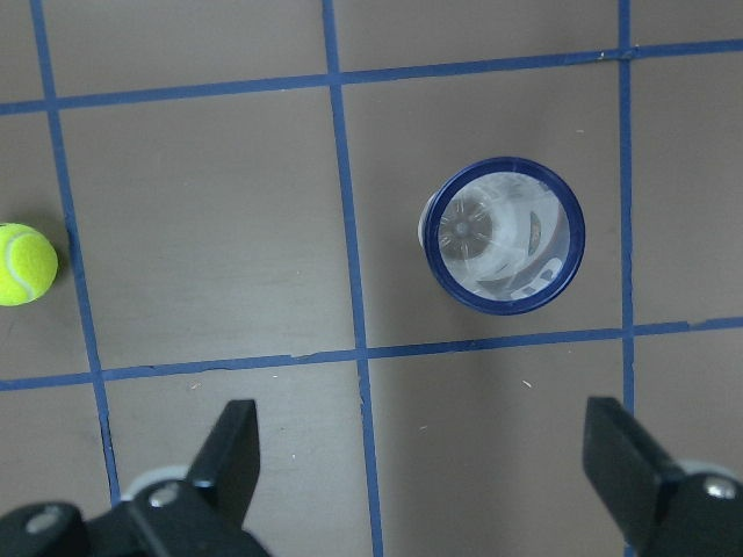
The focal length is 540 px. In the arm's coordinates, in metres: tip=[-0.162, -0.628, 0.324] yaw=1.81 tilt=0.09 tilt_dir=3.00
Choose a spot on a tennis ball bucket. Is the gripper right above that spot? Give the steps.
Tennis ball bucket: at (483, 223)
Spot straight below the gripper: (390, 276)
Gap right in the image ≈ 0.081 m
Gap up in the image ≈ 0.045 m
Image right, in the arm's axes = (cos(yaw), sin(yaw)) = (cos(1.81), sin(1.81)) = (-0.237, 0.972)
Image up, in the arm's axes = (-sin(yaw), cos(yaw)) = (-0.972, -0.237)
Move = gap right × image right + gap up × image up = 0.081 × (-0.237, 0.972) + 0.045 × (-0.972, -0.237) = (-0.063, 0.068) m
New position = tip + move = (-0.162, -0.628) + (-0.063, 0.068) = (-0.225, -0.560) m
Length of the move = √((-0.063)² + 0.068²) = 0.093 m
Lined up (within 0.02 m)? 0.093 ≥ 0.02, so no
